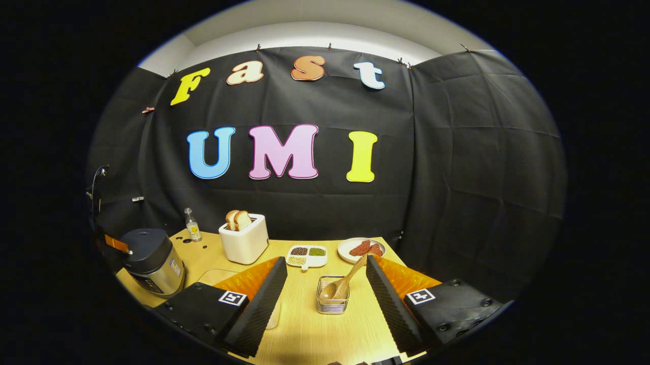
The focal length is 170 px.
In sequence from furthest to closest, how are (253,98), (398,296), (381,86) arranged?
1. (381,86)
2. (253,98)
3. (398,296)

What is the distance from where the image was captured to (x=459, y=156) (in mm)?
640

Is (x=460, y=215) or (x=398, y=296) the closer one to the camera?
(x=398, y=296)

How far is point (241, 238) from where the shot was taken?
1.534 ft

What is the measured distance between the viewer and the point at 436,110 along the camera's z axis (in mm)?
734

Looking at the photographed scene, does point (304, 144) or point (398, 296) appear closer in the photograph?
point (398, 296)

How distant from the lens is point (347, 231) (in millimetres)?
887

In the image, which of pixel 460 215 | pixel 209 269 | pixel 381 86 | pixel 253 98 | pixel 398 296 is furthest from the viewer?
pixel 381 86

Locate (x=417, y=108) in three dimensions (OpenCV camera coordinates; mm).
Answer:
(627, -605, 864)

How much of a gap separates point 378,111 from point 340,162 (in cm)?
44.0

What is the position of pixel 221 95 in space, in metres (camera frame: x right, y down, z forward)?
(-0.604, -0.597, 0.653)

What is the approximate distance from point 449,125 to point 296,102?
2.871 feet

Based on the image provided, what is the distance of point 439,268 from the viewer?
65.8 centimetres

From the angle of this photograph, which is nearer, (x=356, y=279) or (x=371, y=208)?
(x=356, y=279)

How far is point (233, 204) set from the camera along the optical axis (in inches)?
29.72

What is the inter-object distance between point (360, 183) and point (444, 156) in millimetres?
530

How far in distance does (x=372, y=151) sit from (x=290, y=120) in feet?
1.574

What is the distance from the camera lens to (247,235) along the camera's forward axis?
19.07 inches

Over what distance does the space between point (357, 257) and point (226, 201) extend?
0.703 metres

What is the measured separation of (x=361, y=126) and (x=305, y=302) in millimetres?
924

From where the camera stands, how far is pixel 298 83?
736 mm

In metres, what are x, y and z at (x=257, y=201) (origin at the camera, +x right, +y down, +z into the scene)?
(-0.349, 0.085, 0.778)

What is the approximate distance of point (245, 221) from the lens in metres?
0.538
